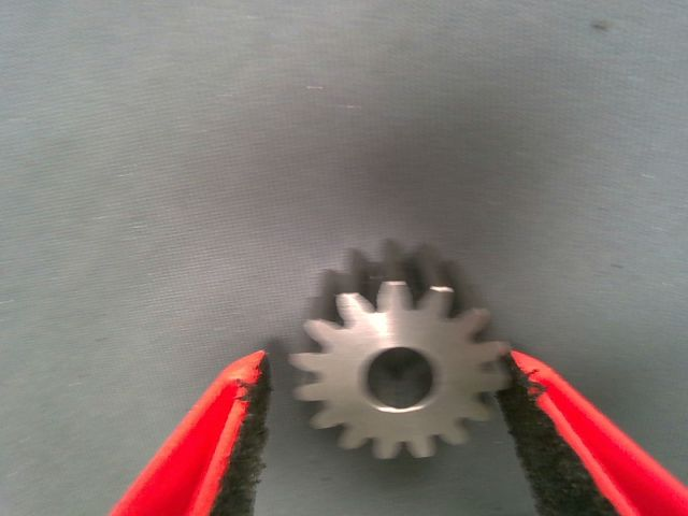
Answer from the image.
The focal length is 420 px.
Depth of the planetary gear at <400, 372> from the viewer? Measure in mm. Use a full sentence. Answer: The camera sees the planetary gear at <400, 372> at a depth of 93 mm.
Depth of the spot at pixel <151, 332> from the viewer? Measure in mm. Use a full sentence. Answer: The camera sees the spot at pixel <151, 332> at a depth of 107 mm.
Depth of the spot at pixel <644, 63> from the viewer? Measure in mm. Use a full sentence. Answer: The camera sees the spot at pixel <644, 63> at a depth of 81 mm.
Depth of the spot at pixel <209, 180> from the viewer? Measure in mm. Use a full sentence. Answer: The camera sees the spot at pixel <209, 180> at a depth of 92 mm.
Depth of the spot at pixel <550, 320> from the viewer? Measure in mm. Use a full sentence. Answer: The camera sees the spot at pixel <550, 320> at a depth of 103 mm.
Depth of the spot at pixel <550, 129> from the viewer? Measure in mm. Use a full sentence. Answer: The camera sees the spot at pixel <550, 129> at a depth of 86 mm.
